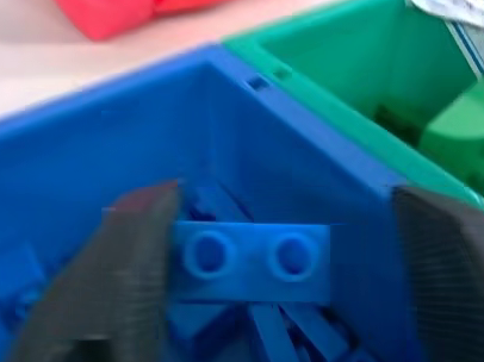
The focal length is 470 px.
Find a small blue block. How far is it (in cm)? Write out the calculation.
Position in the image: (248, 261)
Endpoints: (173, 262), (331, 264)
Size in pixels = √((331 − 173)² + (264 − 262)²) = 158 px
Real size ≈ 3.3 cm
Depth = focal length × real size / size in pixels = 470 × 3.3 / 158 = 9.8 cm
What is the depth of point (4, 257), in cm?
16.0
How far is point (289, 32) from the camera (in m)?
0.20
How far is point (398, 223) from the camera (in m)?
0.10
